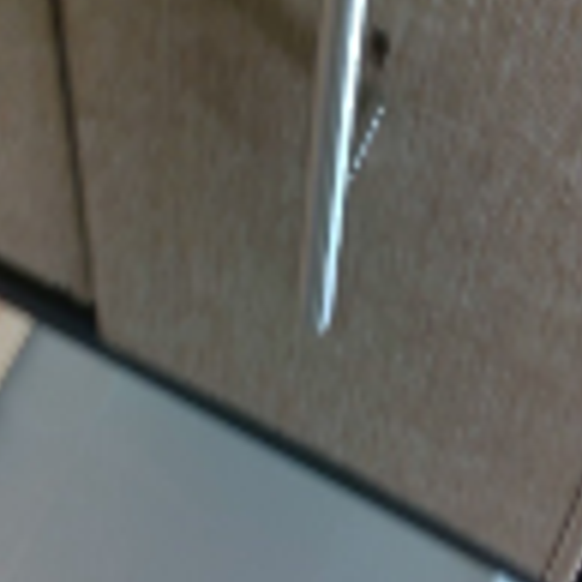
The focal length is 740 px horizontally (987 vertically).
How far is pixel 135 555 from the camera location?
624mm

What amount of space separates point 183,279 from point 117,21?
2.95 inches

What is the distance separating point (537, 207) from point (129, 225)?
144mm

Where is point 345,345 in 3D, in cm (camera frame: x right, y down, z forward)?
(1.9, 1.4, 25.7)

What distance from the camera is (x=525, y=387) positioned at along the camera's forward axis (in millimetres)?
235

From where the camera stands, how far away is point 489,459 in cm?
25.4

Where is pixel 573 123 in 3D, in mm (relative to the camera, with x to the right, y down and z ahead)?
(71, -32, 192)

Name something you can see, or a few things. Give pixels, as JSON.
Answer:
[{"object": "thin silver handle", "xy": [339, 123]}]

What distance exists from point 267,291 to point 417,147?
0.238 ft

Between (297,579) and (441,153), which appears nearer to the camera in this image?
(441,153)

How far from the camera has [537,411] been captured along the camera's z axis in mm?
237

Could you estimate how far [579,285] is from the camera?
0.696 ft

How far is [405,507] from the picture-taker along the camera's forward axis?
0.924 feet

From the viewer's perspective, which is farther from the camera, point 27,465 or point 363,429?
point 27,465

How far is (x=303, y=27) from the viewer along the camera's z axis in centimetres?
20.9

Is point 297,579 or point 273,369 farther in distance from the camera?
point 297,579

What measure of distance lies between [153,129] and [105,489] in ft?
1.486

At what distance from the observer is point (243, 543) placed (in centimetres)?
63.9
